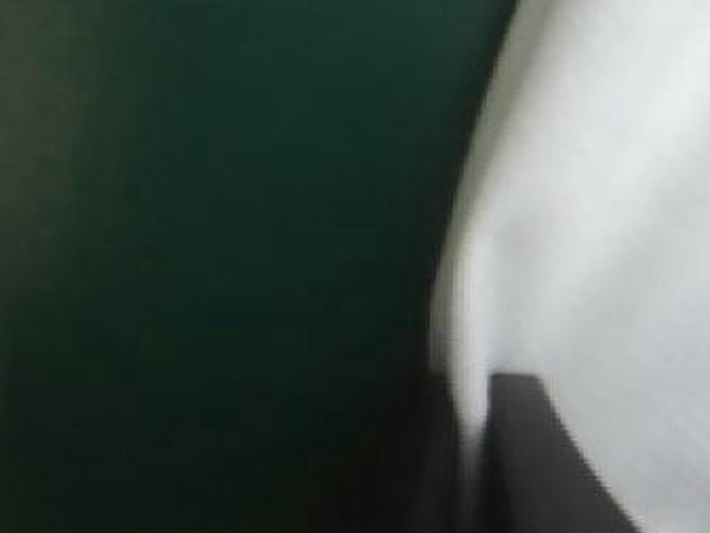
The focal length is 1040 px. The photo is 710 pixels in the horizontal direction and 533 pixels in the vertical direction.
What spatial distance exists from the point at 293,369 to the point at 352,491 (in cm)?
3.3

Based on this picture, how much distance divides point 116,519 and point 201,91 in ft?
0.17

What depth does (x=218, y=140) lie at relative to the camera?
115 millimetres

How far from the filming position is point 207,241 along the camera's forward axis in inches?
4.68

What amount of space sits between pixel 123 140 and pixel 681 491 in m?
0.08

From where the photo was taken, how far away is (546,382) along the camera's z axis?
12.0 centimetres

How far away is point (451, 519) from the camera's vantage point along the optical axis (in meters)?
0.10

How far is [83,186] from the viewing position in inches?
4.62

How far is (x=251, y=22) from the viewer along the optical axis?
0.365 feet

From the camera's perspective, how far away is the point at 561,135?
0.11m

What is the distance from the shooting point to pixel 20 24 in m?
0.11

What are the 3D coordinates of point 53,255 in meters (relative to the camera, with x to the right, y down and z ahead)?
(-0.033, -0.001, 0.120)

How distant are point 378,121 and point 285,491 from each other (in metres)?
0.05

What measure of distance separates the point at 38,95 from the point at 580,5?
5.8 cm

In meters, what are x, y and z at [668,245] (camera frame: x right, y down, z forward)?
(0.036, -0.002, 0.116)

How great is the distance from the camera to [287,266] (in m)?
0.12

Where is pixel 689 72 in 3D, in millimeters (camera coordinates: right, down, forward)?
(36, -21, 109)

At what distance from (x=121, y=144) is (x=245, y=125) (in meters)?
0.01
